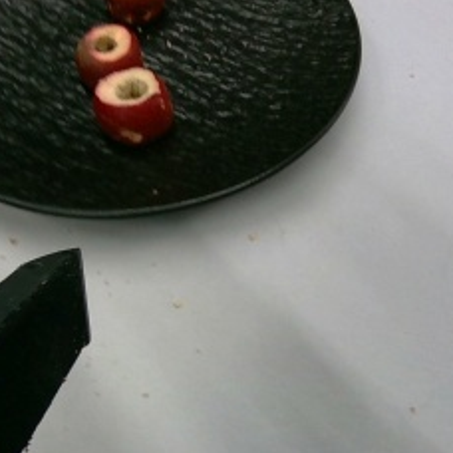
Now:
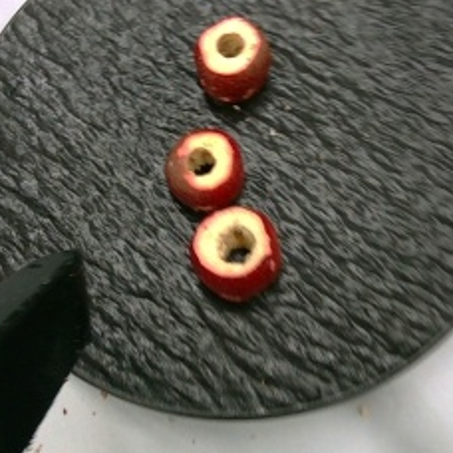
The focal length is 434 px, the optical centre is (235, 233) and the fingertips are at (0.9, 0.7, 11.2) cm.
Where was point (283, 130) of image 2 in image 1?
[177, 43]
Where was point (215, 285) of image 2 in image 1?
[113, 118]
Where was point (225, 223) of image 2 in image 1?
[122, 77]
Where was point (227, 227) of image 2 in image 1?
[124, 79]
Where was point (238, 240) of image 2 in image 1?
[133, 89]
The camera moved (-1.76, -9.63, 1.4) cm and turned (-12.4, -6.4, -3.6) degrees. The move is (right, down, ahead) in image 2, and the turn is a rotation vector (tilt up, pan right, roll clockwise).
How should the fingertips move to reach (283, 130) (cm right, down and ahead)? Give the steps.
Same point in image 1: (177, 43)
Lens distortion: small
Without the rotation = (177, 43) rotated by (12.4, 6.4, 3.6) degrees = (238, -83)
Shift in y = -83 − 130 = -213 px
Pixels from centre = -83 − 233 = -316 px
Depth = (focal length × move down − pixels from centre × move ahead) / shift = (434 × (-9.63) − (-316) × 1.4) / (-213) = (-4179.42 − (-442.4)) / (-213) = -3737.02 / (-213) = 17.5 cm
Right of the camera = (x − centre x) × depth / focal length = (283 − 235) × 17.5 / 434 = 1.9 cm
Down from the camera = (y − centre y) × depth / focal length = (130 − 233) × 17.5 / 434 = -4.2 cm
From the fingertips = (right, down, depth) − fingertips = (1.9, -4.2, 17.5) − (0.9, 0.7, 11.2) = (1.0, -4.9, 6.3) cm
Between the fingers? no
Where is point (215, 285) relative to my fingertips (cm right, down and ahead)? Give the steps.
Same point in image 1: (113, 118)
Lens distortion: small
Without the rotation = (113, 118) rotated by (12.4, 6.4, 3.6) degrees = (167, 7)
Shift in y = 7 − 285 = -278 px
Pixels from centre = 7 − 233 = -226 px
Depth = (focal length × move down − pixels from centre × move ahead) / shift = (434 × (-9.63) − (-226) × 1.4) / (-278) = (-4179.42 − (-316.4)) / (-278) = -3863.02 / (-278) = 13.9 cm
Right of the camera = (x − centre x) × depth / focal length = (215 − 235) × 13.9 / 434 = -0.6 cm
Down from the camera = (y − centre y) × depth / focal length = (285 − 233) × 13.9 / 434 = 1.7 cm
From the fingertips = (right, down, depth) − fingertips = (-0.6, 1.7, 13.9) − (0.9, 0.7, 11.2) = (-1.5, 1.0, 2.7) cm
Between the fingers? no
